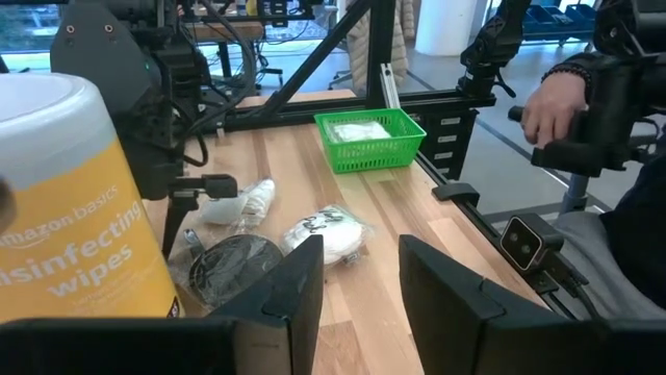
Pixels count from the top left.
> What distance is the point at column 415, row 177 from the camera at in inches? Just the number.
19.8
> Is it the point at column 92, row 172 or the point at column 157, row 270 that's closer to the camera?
point at column 92, row 172
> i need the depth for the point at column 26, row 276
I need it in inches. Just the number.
6.5
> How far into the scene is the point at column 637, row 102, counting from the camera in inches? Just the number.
12.5
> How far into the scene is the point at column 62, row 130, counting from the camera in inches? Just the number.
6.3
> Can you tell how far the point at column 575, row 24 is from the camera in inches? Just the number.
148.3
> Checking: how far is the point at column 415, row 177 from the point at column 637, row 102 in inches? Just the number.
10.2
